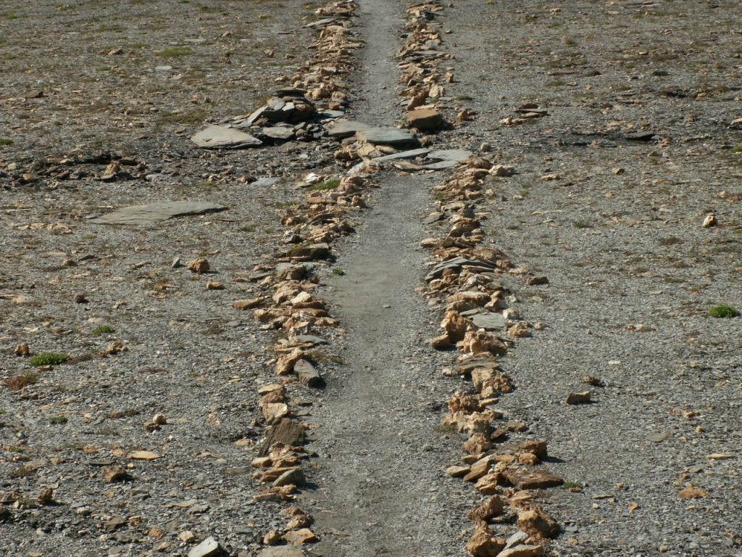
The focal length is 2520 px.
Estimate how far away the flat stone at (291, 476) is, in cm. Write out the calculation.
Opposite edges: (272, 483), (306, 483)
Physical size: about 18.5 cm
Size in the image = 306 - 272 = 34 px
Distance = focal length * physical size / size in the image = 2520 * 18.5 / 34 = 1371.2 cm
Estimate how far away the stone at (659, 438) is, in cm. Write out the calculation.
Opposite edges: (646, 438), (669, 436)
Physical size: about 13.4 cm
Size in the image = sqrt((669 - 646)^2 + (438 - 436)^2) = 23 px
Distance = focal length * physical size / size in the image = 2520 * 13.4 / 23 = 1468.2 cm
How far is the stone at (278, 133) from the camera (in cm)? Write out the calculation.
Opposite edges: (261, 133), (295, 133)
Physical size: about 35.0 cm
Size in the image = 295 - 261 = 34 px
Distance = focal length * physical size / size in the image = 2520 * 35.0 / 34 = 2594.1 cm
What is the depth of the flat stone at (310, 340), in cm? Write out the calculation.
Opposite edges: (293, 338), (327, 342)
Physical size: about 23.2 cm
Size in the image = sqrt((327 - 293)^2 + (342 - 338)^2) = 34 px
Distance = focal length * physical size / size in the image = 2520 * 23.2 / 34 = 1719.5 cm
